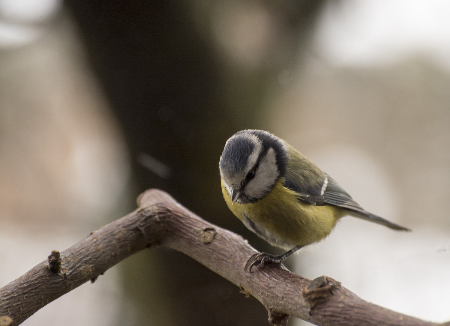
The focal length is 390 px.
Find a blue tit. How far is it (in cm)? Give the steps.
Location: (282, 193)
Opposite edges: (222, 155), (408, 229)
Size in the image = √((408 - 222)² + (229 - 155)²) = 200 px
Real size ≈ 9.8 cm
Distance = focal length × real size / size in the image = 390 × 9.8 / 200 = 19.1 cm
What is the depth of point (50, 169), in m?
0.250
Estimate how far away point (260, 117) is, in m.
0.254
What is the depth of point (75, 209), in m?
0.263
